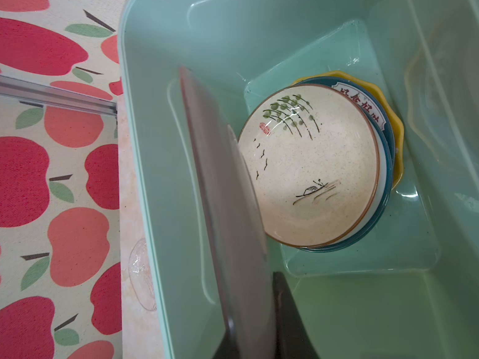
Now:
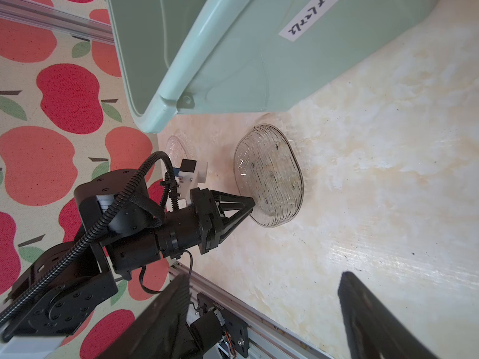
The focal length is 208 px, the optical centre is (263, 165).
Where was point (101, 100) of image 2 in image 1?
[49, 178]
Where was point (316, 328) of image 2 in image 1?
out of view
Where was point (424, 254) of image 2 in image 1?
out of view
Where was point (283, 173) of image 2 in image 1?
hidden
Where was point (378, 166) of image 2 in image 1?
out of view
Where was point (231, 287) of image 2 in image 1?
out of view
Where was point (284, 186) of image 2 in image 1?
hidden
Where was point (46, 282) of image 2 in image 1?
moved
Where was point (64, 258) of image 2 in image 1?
moved
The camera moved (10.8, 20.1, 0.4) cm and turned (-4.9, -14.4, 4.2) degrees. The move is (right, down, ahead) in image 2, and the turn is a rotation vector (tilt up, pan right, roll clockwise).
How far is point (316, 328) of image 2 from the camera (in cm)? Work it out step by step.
Match in image 1: out of view, so can't triangulate
Depth ≈ 31.0 cm
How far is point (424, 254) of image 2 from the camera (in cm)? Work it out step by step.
Match in image 1: out of view, so can't triangulate
Depth ≈ 20.7 cm
